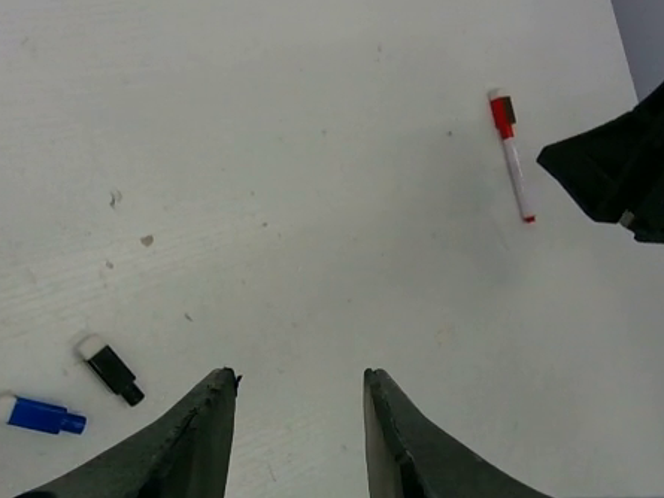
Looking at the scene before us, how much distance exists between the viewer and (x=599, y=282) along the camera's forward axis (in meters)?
0.53

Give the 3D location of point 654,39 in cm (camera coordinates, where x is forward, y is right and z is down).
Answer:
(61.9, 34.2, -22.2)

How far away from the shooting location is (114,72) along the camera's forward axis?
31.8 cm

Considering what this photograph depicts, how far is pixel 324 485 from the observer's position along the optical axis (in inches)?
13.71

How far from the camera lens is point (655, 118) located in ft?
1.02

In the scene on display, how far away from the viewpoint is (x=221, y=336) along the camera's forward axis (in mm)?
328

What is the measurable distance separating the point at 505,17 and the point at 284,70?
0.773ft

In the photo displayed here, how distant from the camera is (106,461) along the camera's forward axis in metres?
0.09

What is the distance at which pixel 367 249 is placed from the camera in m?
0.39

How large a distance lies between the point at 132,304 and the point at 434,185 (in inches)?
9.23

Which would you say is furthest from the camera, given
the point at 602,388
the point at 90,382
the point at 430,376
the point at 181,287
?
the point at 602,388

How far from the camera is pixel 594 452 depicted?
0.49 m

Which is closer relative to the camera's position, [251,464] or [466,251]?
[251,464]

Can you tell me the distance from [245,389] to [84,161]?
5.93 inches

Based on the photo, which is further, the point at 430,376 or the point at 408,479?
the point at 430,376

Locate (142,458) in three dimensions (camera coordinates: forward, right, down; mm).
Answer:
(88, -29, 32)

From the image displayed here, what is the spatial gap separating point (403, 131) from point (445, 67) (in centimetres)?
7.4

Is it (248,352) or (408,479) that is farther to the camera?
(248,352)

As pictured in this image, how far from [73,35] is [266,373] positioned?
0.692ft

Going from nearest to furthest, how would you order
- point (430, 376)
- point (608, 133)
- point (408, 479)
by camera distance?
point (408, 479), point (608, 133), point (430, 376)

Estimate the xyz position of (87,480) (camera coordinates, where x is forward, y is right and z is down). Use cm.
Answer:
(8.0, -3.5, 3.3)

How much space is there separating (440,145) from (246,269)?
0.617ft

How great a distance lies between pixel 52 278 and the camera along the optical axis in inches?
11.27
